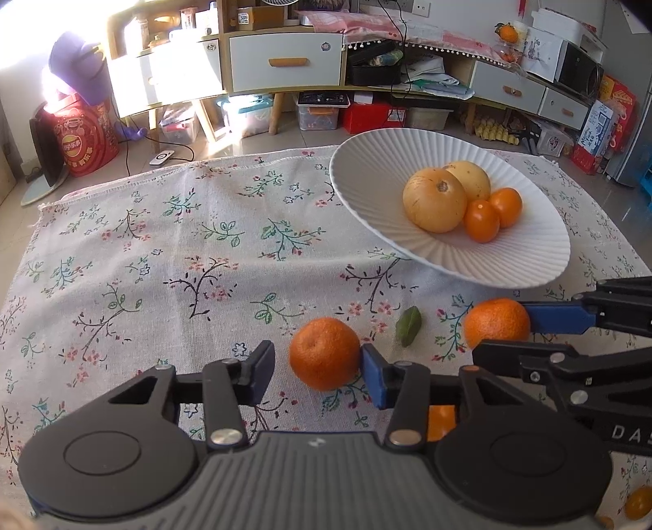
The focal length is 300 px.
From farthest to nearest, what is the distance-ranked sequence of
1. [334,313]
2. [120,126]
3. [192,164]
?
[120,126]
[192,164]
[334,313]

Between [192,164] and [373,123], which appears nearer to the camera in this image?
[192,164]

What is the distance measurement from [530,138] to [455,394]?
1.656 metres

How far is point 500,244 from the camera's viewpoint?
21.1 cm

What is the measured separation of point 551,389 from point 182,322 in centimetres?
20.2

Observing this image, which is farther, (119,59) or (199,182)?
(119,59)

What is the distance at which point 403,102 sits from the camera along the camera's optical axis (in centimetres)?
96.6

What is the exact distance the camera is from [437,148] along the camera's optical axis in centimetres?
27.5

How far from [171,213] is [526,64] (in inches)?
66.98

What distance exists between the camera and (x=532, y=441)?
47mm

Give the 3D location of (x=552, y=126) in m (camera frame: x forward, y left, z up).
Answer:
(1.080, -1.245, 0.806)

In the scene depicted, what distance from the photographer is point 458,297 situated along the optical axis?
0.198 m

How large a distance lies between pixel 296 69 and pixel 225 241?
0.871 meters

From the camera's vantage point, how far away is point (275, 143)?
3.211 feet

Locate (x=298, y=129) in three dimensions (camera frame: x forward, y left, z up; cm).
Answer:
(105.1, 6.8, 56.4)

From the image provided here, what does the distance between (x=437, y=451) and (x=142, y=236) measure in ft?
0.840

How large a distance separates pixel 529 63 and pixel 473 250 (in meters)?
1.575

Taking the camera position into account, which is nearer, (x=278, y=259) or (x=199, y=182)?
(x=278, y=259)

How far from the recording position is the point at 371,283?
0.208 m

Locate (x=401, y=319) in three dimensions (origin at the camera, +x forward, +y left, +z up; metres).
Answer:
(0.187, -0.054, -0.026)

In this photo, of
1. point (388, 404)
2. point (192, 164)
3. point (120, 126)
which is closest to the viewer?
point (388, 404)

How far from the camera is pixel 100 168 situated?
0.896 meters

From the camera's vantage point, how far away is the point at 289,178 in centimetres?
28.2
